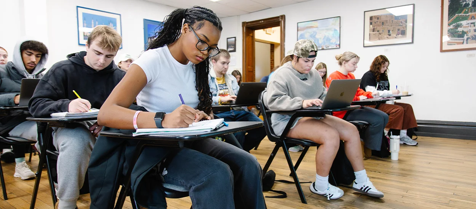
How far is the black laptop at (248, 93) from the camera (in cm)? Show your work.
Edges: (230, 104), (266, 83)
Real size ≈ 37.6 cm
Size in the image = √((266 − 230)² + (104 − 83)²) = 42 px
Focal length ≈ 300 px
Distance = focal length × real size ÷ size in the image = 300 × 37.6 ÷ 42 = 268.6 cm
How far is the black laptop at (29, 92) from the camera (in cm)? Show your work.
Edges: (31, 78), (27, 106)
Real size ≈ 18.7 cm
Size in the image = √((31 − 27)² + (106 − 78)²) = 28 px
Distance = focal length × real size ÷ size in the image = 300 × 18.7 ÷ 28 = 200.4 cm
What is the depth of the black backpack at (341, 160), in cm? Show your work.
Edges: (343, 142), (329, 182)
Real size ≈ 32.0 cm
Size in the image = √((343 − 329)² + (182 − 142)²) = 42 px
Distance = focal length × real size ÷ size in the image = 300 × 32.0 ÷ 42 = 228.6 cm
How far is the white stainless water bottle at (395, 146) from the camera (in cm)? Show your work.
Edges: (394, 135), (394, 160)
Real size ≈ 26.5 cm
Size in the image = 160 − 135 = 25 px
Distance = focal length × real size ÷ size in the image = 300 × 26.5 ÷ 25 = 318.0 cm
